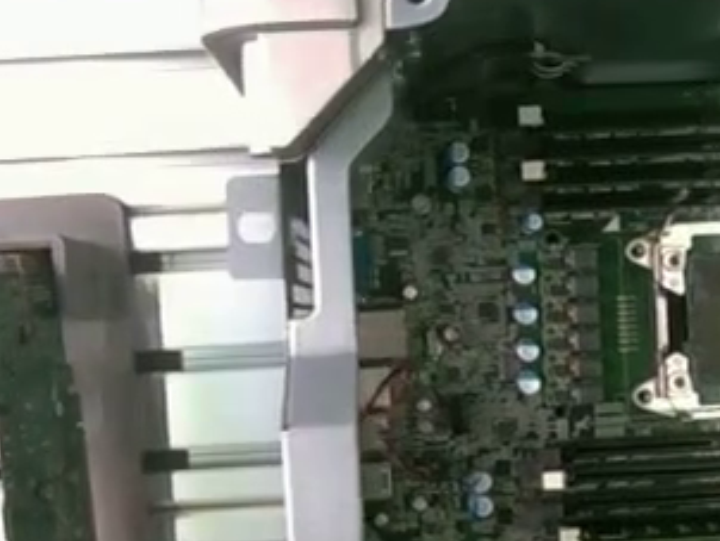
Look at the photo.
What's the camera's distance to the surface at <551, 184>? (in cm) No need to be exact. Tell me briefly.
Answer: Looks like 35 cm.
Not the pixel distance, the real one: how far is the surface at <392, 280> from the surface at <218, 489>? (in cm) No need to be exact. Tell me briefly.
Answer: My estimate is 11 cm.
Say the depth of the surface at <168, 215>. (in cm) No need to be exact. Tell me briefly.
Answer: I'd estimate 39 cm.
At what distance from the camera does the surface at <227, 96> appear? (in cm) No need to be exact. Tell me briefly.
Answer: Somewhere near 39 cm.
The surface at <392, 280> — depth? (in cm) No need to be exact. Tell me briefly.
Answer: It's about 36 cm away.
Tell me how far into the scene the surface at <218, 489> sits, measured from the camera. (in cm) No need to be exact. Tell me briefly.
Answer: About 38 cm from the camera.
